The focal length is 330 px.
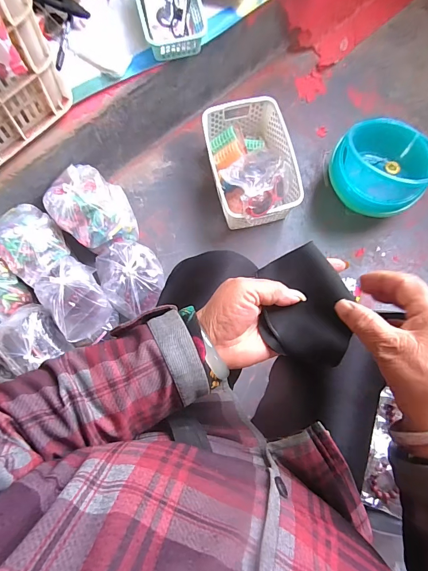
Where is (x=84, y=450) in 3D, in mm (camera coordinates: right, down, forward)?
(-103, 132, 234)

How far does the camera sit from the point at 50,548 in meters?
0.143

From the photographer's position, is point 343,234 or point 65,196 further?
point 343,234

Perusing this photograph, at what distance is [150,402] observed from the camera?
0.896 ft

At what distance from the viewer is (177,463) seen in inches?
8.76

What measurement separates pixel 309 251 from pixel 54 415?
257 mm

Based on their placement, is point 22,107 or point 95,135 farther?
point 95,135

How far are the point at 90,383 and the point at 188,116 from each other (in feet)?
2.998

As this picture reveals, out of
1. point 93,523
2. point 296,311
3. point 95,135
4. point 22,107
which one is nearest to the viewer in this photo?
point 93,523

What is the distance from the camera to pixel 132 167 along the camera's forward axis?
96.0 centimetres

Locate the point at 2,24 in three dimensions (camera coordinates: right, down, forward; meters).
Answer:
(-0.311, -0.365, 0.553)

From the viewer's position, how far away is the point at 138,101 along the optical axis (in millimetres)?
836

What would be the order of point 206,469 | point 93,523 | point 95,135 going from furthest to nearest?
1. point 95,135
2. point 206,469
3. point 93,523

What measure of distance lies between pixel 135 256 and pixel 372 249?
2.047 feet

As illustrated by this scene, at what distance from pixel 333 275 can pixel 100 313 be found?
0.519 metres

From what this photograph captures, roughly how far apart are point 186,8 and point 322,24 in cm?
47.3

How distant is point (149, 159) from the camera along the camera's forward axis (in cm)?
97.4

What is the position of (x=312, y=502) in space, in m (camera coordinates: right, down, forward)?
(0.080, 0.179, 0.241)

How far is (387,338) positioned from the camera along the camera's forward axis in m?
0.255

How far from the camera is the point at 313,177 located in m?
0.995

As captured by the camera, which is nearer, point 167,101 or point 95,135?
point 95,135

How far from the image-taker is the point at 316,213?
0.972 meters

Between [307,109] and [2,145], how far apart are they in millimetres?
792
